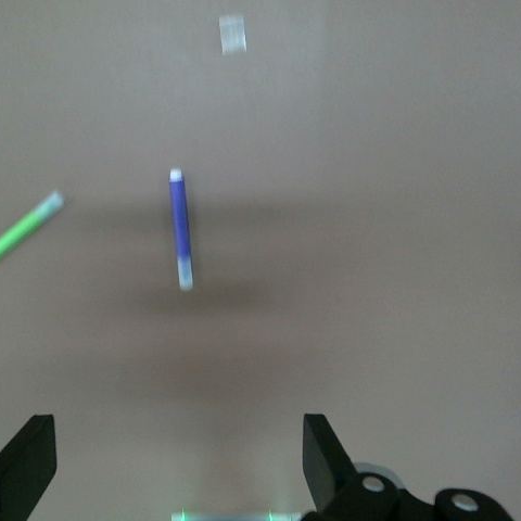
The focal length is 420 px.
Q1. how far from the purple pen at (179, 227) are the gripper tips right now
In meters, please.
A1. 0.327 m

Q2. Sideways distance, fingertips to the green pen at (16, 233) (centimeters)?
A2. 20.7 cm left

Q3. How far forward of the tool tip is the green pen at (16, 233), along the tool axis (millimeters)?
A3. 321 mm

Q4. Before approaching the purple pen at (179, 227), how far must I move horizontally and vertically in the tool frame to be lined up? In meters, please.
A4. 0.020 m left, 0.077 m up

